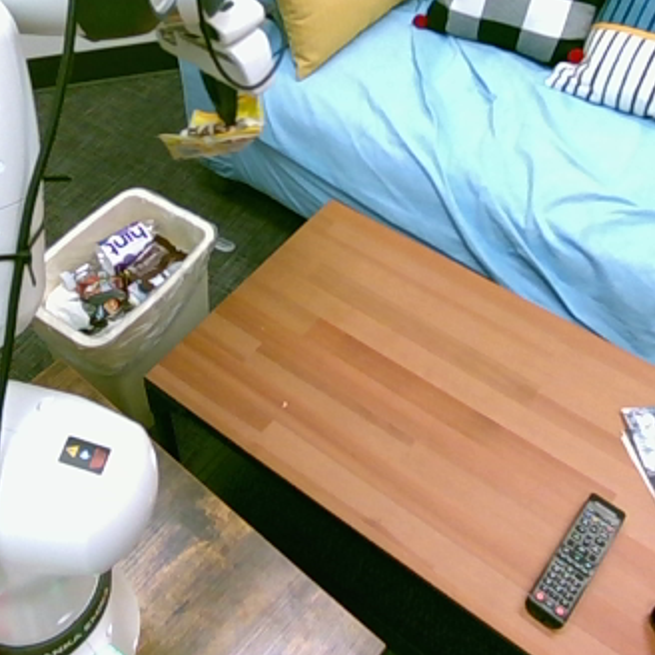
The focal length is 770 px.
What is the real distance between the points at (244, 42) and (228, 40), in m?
0.025
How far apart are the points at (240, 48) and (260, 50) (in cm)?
2.7
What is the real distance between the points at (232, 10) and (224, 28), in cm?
2.8
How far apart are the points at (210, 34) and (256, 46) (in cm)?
5.6
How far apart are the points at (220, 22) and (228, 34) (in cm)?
1.8
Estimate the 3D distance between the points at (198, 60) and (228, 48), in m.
0.106
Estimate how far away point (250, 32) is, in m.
0.913
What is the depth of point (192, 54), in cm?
100.4
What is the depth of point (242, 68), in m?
0.916
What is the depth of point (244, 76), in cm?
92.6
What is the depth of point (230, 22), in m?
0.890
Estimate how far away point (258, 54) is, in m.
0.918
